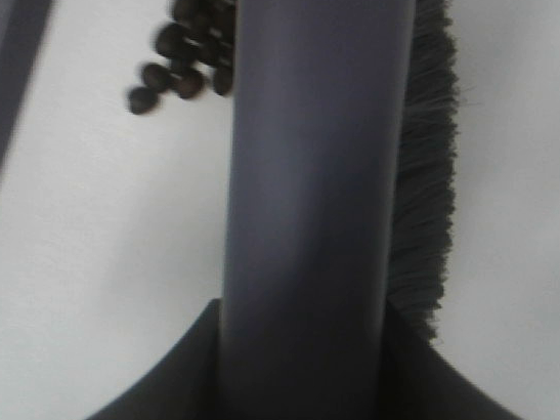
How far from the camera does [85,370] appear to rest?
0.182 metres

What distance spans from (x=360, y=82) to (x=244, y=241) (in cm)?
3.3

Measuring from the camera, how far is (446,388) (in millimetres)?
80

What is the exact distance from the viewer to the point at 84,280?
17.4 centimetres

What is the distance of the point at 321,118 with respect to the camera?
8.1 cm

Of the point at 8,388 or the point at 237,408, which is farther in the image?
the point at 8,388

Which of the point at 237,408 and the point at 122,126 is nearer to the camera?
the point at 237,408

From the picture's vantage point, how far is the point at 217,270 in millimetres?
174

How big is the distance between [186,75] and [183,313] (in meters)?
0.080

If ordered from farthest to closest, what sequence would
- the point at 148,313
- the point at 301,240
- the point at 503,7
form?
the point at 148,313, the point at 503,7, the point at 301,240

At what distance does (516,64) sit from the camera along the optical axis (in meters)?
0.161

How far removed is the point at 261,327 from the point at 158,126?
0.095 meters

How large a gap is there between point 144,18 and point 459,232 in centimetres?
12.2

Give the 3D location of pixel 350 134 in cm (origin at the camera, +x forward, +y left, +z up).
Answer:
(8.2, -1.1, 1.2)

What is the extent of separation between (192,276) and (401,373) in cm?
10.2

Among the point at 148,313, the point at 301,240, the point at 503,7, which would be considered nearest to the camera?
the point at 301,240

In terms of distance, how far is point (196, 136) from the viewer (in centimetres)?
16.3

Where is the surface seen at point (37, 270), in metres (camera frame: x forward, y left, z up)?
(0.173, 0.080, -0.020)

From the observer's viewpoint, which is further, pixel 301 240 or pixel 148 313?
pixel 148 313

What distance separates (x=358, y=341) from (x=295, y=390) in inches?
0.54

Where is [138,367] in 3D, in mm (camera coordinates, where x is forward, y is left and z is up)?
(183, 49, -55)

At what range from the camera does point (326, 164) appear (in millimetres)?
82

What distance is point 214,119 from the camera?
16.3cm
